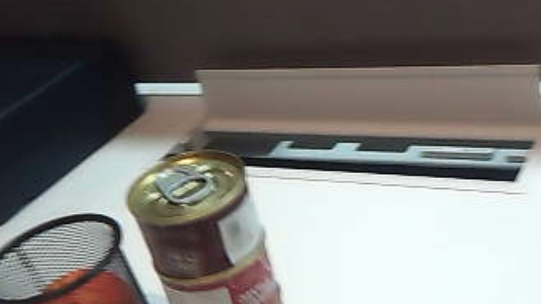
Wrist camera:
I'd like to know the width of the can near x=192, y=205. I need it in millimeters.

48 millimeters

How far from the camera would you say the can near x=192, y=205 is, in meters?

0.328 meters

